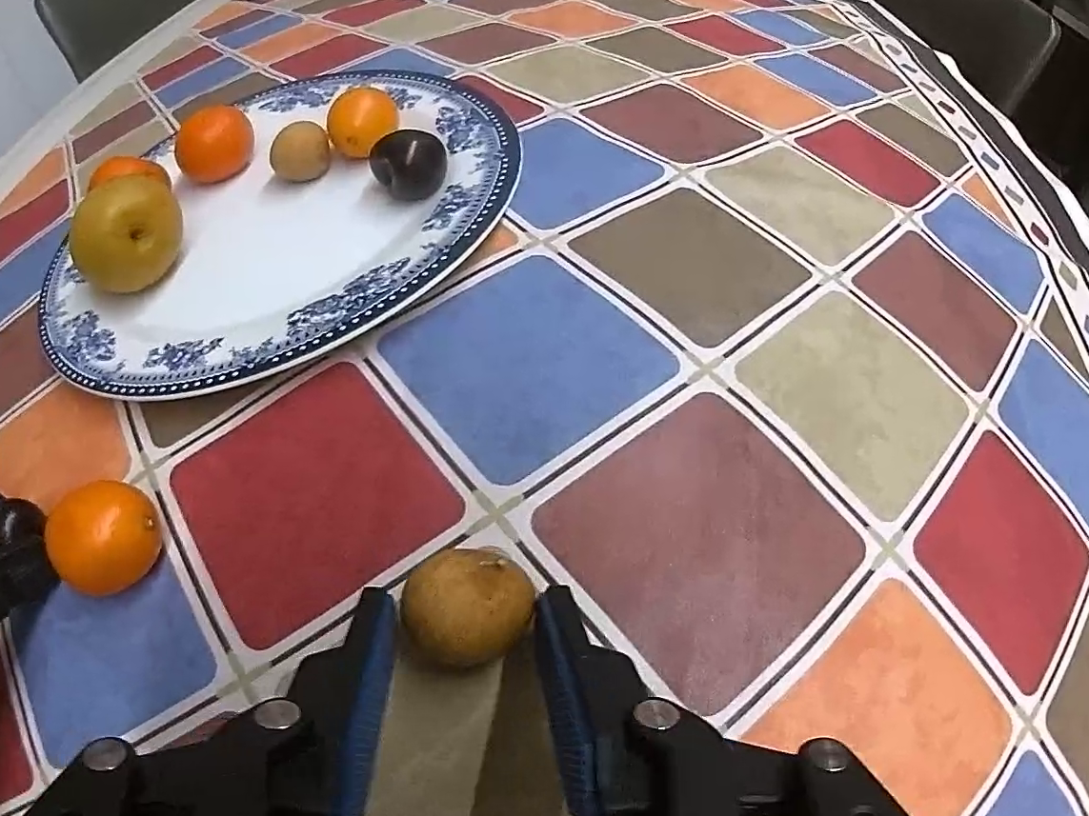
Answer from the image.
Distance of the blue-rimmed white plate located at (283, 273) from the lens? Give it in cm. Digits only.
20.1
What gripper opening do I need for the small brown fruit located at (468, 600)? Give it in cm. Digits only.
2.6
How far do you reckon the blue-rimmed white plate located at (283, 273) is from the small brown fruit located at (468, 600)? Give it in cm. Digits only.
14.4
